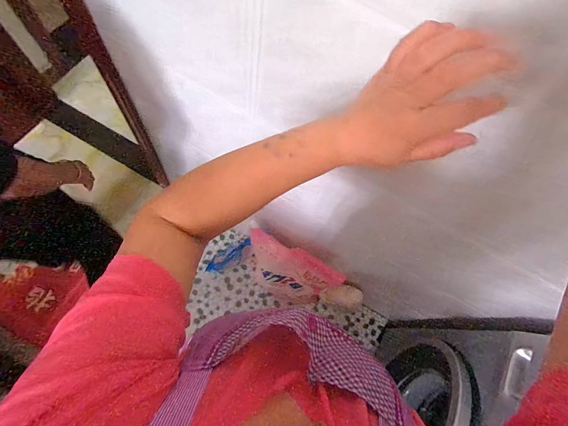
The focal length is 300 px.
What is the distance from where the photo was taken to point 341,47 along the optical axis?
0.405 metres

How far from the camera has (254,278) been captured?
1.277 metres

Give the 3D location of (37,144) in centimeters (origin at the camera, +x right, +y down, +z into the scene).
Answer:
(-109.6, -30.4, 133.7)

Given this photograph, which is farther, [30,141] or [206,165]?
[30,141]

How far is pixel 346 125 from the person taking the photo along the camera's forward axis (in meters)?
0.279

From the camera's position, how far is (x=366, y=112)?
0.267 meters

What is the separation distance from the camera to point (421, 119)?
0.803ft

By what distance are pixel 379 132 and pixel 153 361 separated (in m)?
0.291

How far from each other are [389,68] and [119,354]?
12.89 inches

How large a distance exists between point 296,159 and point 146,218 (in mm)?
160

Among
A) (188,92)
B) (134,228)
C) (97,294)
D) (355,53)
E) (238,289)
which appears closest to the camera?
(97,294)

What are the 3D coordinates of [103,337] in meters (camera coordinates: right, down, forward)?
(-0.146, 0.101, 0.243)

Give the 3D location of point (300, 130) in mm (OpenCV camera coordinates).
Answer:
(16, -81, 296)

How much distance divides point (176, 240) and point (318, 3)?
334mm

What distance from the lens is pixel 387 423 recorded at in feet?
0.770

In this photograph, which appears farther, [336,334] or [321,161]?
[336,334]

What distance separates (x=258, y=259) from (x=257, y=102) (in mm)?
805

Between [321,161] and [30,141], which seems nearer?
[321,161]

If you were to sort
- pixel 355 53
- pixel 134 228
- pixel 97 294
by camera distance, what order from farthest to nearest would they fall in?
pixel 355 53 > pixel 134 228 > pixel 97 294

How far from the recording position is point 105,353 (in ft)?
0.800

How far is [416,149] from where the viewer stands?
0.256 metres

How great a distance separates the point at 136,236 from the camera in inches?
11.54

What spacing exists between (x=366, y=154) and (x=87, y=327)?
0.905 feet
